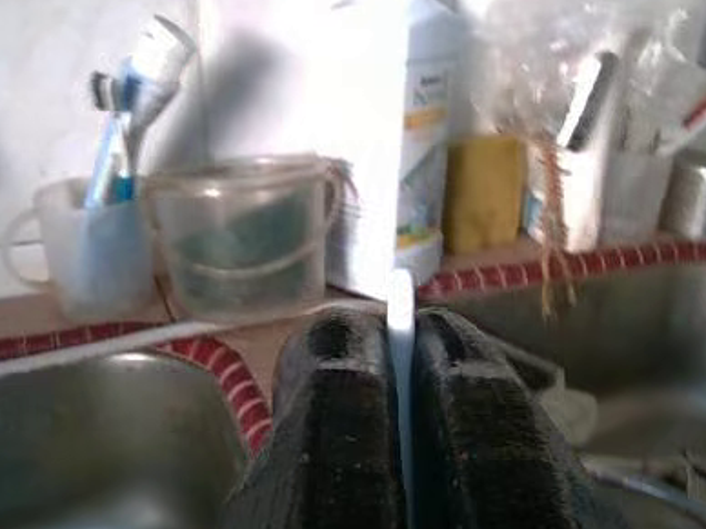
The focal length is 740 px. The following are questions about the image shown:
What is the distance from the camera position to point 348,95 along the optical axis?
473mm

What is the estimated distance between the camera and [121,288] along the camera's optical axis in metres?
0.47

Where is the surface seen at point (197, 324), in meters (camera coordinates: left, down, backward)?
(0.099, 0.038, -0.461)

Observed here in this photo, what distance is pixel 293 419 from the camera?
73 mm

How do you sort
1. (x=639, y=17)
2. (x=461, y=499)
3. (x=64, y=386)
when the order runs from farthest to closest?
(x=639, y=17), (x=64, y=386), (x=461, y=499)

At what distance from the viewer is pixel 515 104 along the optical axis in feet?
1.79

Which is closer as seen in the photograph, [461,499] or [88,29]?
[461,499]

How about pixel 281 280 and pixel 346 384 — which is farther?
pixel 281 280

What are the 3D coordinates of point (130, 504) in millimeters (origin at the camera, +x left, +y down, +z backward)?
(150, 161, -484)

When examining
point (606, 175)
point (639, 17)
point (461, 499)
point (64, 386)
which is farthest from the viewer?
point (606, 175)

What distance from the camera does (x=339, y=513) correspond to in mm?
60

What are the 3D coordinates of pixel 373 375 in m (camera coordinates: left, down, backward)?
(-0.002, 0.012, -0.077)

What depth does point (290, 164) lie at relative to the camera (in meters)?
0.51

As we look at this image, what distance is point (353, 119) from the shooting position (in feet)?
1.56

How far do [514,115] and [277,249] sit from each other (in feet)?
0.72

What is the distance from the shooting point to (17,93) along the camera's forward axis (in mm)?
462

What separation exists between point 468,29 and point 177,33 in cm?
24.9

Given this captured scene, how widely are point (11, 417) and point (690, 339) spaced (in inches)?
21.80

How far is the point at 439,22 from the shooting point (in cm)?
46.6

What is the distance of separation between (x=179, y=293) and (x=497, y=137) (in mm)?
279

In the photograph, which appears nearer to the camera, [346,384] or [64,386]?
[346,384]

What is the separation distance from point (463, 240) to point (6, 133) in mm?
345

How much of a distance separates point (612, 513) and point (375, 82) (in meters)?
0.42
